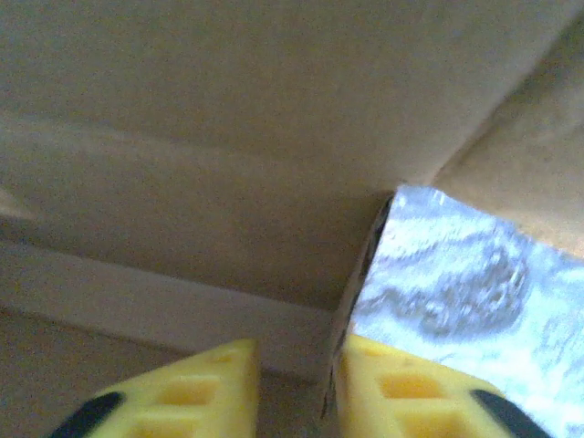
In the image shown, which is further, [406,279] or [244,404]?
[406,279]

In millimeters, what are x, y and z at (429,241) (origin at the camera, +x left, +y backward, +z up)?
(-110, -288, -18)

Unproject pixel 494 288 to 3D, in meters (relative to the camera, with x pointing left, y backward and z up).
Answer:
(-0.150, -0.264, -0.052)

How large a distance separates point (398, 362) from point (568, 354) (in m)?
0.236

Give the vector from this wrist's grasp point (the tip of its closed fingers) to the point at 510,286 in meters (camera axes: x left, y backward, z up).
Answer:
(-0.162, -0.172, -0.015)

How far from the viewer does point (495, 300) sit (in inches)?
10.16

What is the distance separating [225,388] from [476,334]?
229mm

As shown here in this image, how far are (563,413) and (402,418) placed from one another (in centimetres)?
23.2

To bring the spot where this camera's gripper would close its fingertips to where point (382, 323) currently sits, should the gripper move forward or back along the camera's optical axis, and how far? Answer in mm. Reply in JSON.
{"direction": "forward", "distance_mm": 153}

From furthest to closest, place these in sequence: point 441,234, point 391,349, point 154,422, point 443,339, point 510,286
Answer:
1. point 441,234
2. point 510,286
3. point 443,339
4. point 391,349
5. point 154,422

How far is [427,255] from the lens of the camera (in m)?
0.279

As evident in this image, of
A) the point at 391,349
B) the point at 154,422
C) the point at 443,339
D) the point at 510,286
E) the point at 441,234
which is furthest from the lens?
the point at 441,234

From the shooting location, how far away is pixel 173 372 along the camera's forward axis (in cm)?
7.3

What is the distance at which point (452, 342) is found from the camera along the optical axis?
239 millimetres

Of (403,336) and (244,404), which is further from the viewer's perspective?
(403,336)

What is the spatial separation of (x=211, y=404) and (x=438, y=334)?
218 millimetres

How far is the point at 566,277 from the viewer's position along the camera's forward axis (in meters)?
0.271

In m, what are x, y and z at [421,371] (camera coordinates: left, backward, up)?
(-0.026, -0.071, -0.031)

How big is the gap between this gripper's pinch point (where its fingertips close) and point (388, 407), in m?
0.038

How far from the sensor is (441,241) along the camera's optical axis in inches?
11.34

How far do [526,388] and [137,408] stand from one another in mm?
250

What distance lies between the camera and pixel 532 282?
0.268 m

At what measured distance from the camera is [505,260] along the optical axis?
27.8cm

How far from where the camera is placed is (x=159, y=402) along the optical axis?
2.55 inches

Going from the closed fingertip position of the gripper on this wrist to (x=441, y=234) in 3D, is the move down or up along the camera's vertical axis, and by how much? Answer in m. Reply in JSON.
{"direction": "up", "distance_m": 0.023}

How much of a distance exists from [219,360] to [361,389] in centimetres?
3.1

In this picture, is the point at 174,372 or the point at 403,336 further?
the point at 403,336
